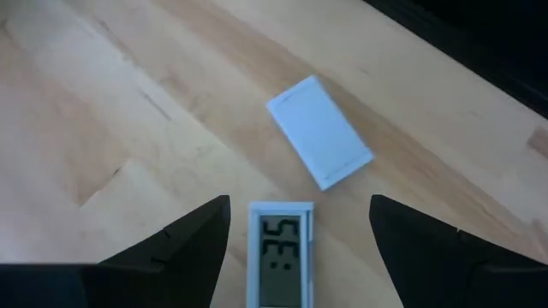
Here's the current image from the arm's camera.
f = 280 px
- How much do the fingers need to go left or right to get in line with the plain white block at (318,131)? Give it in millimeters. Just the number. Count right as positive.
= 13
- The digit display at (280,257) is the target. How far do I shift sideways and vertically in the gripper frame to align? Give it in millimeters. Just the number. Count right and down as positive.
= [-8, 44]
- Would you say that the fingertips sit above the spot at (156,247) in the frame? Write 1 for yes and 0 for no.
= 1
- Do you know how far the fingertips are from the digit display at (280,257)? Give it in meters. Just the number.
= 0.050
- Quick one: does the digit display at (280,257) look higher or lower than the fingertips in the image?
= lower
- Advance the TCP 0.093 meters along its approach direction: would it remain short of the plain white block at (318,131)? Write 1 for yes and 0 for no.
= 0
